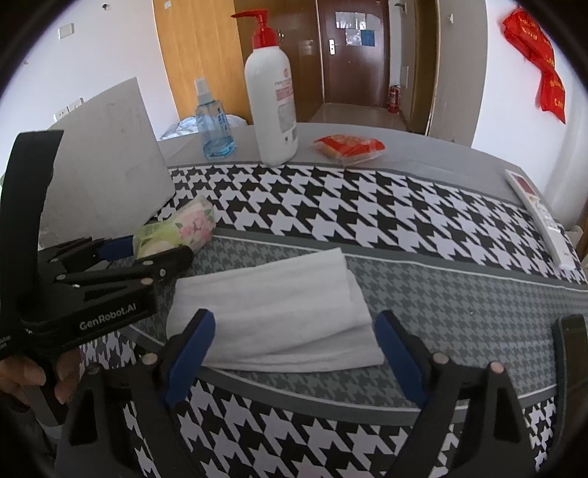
Where along the depth axis is the spot at pixel <394, 75>, counting from the camera? Reply in plain English. Answer: 234cm or so.
Along the viewing direction, how far away is the spot at pixel <423, 111>? Reply in plain English. Answer: It's 185cm away.
Estimate the true distance between the spot at pixel <325, 99> and the spot at pixel <423, 111>. Reply in plain English. Answer: Somewhere around 172cm.
The spot at pixel <403, 161> vs the spot at pixel <325, 99>: is the first one farther from the camera? Answer: no
Is the gap between the camera and the spot at pixel <415, 131> smaller than 300cm? Answer: yes
What is the depth value of the spot at pixel <463, 130>? Reply in plain English. Answer: 88cm or so.
What's the z-distance of the spot at pixel <425, 185> from the camera? Reply in plain English. Answer: It's 22cm away.
Distance between the spot at pixel <463, 130> and the spot at pixel <415, 131> please
Reply in plain English. Answer: approx 146cm
